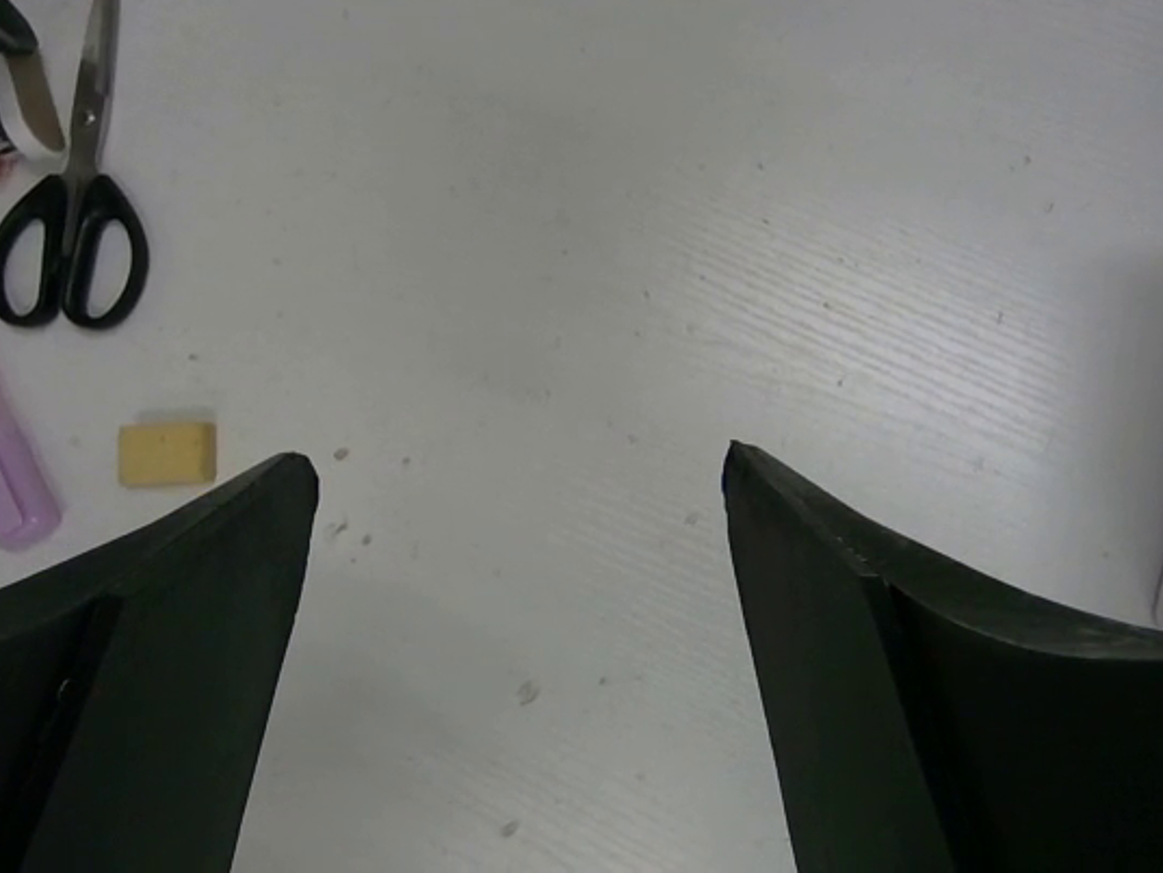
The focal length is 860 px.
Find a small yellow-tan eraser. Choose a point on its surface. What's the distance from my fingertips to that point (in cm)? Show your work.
Where the fingertips would meet: at (517, 470), depth ~ 14.9 cm
Small yellow-tan eraser: at (165, 451), depth ~ 30.9 cm
Forward = object depth - fingertip depth = 30.9 - 14.9 = 16.0 cm
Right of the fingertips ~ -13.4 cm
Down from the fingertips ~ 1.4 cm
Straight-line distance = sqrt(forward**2 + right**2 + down**2) = sqrt(16.0**2 + (-13.4)**2 + 1.4**2) = 20.9 cm
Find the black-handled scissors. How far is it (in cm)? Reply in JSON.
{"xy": [79, 200], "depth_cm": 33.2}
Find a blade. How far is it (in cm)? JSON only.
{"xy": [102, 29], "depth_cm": 34.4}
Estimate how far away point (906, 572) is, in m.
0.088
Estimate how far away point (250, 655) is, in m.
0.116
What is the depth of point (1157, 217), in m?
0.299
